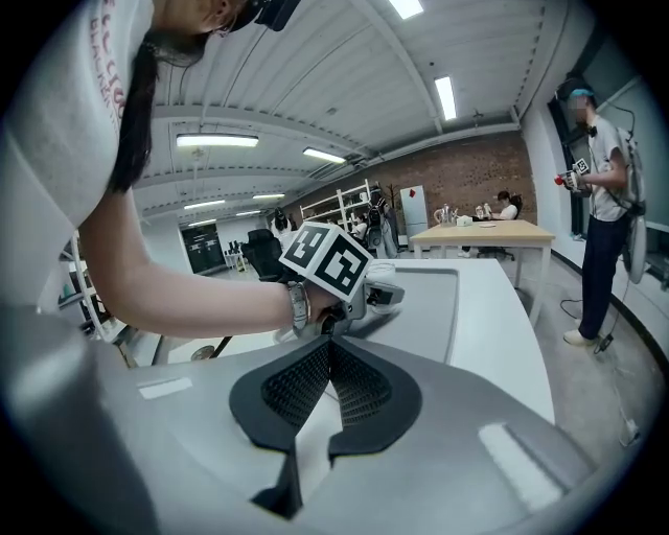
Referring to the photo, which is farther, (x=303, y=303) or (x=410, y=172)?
(x=410, y=172)

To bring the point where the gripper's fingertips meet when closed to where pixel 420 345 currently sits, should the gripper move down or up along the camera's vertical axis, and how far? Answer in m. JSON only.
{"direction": "down", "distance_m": 0.047}

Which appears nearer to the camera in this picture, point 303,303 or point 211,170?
point 303,303

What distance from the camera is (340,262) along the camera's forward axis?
16.4 cm

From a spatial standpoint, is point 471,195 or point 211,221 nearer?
point 471,195

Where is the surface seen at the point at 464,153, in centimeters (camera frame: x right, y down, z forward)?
(253.7, -220.0, 218.0)

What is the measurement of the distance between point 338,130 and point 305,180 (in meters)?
2.072

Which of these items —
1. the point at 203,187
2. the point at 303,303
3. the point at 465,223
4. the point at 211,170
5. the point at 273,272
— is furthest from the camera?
the point at 203,187

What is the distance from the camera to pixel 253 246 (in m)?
1.441

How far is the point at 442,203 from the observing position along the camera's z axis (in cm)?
286.5

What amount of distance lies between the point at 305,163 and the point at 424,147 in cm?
276.5

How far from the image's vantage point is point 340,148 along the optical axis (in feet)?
9.748

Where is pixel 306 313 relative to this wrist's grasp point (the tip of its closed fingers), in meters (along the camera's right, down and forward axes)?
(-0.028, 0.007, 0.080)

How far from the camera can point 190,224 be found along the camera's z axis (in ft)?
11.558

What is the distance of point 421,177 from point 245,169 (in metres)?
3.843

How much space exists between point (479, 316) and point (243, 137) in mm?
2458

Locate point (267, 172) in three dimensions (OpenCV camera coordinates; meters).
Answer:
(-1.595, -2.163, 3.231)

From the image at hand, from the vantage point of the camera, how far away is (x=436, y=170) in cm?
269.6

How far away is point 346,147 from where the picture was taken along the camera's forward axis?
2759 mm

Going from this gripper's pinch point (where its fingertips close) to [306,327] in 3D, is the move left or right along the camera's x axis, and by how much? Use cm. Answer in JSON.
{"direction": "left", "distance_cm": 2.9}

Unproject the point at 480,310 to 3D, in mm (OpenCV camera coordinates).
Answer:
(232, 73, 194)

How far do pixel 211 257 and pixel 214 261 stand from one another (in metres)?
0.156

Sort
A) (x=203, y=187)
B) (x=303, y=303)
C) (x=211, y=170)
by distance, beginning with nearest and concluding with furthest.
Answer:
(x=303, y=303) < (x=211, y=170) < (x=203, y=187)

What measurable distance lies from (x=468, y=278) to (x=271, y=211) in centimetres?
509.7

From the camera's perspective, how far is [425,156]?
2.703m

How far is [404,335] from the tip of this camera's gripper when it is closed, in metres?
0.142

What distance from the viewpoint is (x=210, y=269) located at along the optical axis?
13.146ft
